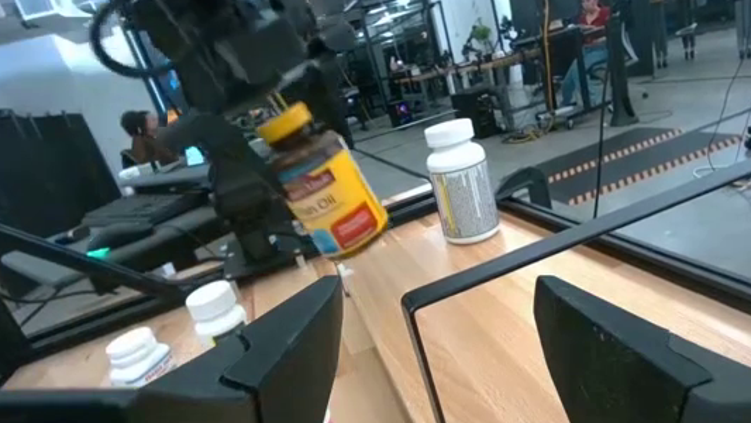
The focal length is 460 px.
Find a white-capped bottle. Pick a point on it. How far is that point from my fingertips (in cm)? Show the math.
Where the fingertips would meet: pixel (446, 290), depth ≈ 10.9 cm
White-capped bottle: pixel (461, 181), depth ≈ 48.9 cm
Forward = object depth - fingertip depth = 48.9 - 10.9 = 38.0 cm
Right of the fingertips ≈ 5.3 cm
Down from the fingertips ≈ -5.2 cm
Distance = √(forward² + right² + down²) = √(38.0² + 5.3² + (-5.2)²) = 38.7 cm
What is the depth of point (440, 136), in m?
0.499
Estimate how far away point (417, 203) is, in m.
0.790
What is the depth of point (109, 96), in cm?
429.7
